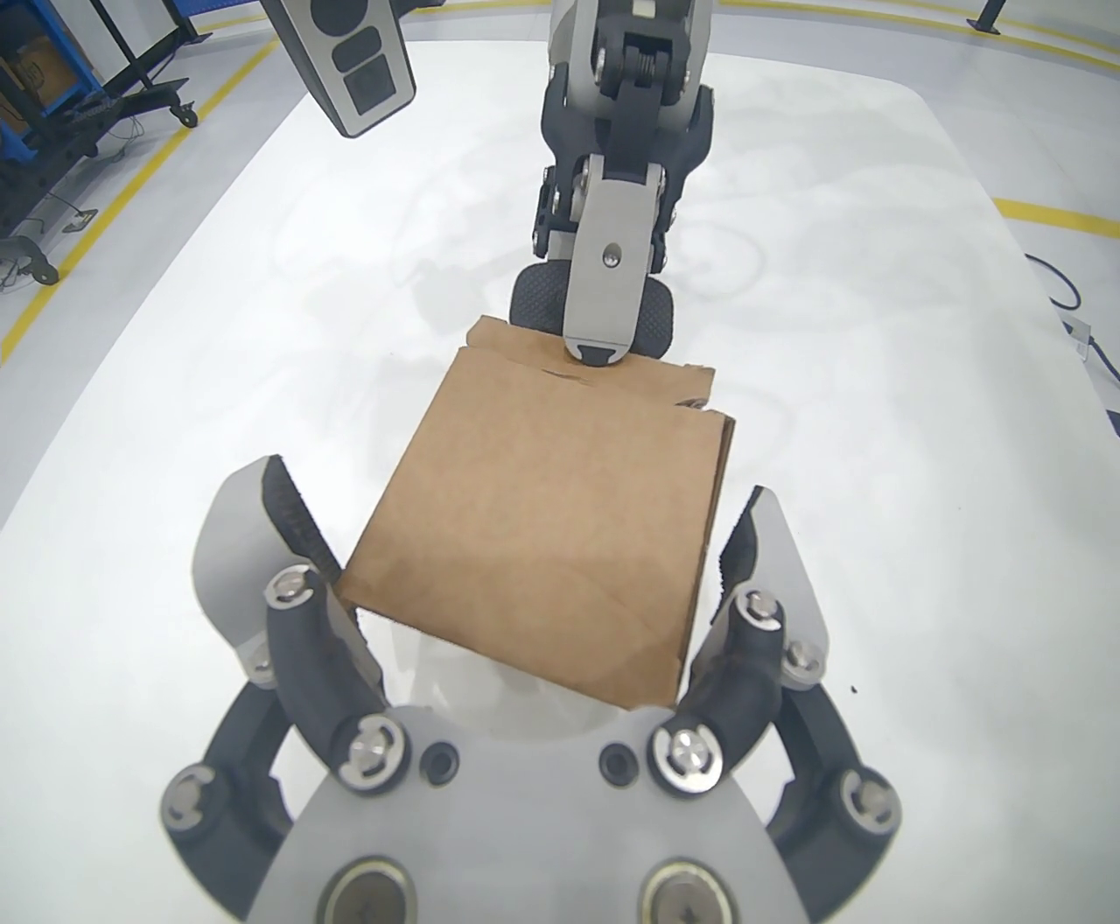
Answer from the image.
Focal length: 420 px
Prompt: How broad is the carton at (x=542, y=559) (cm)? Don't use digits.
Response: nine centimetres

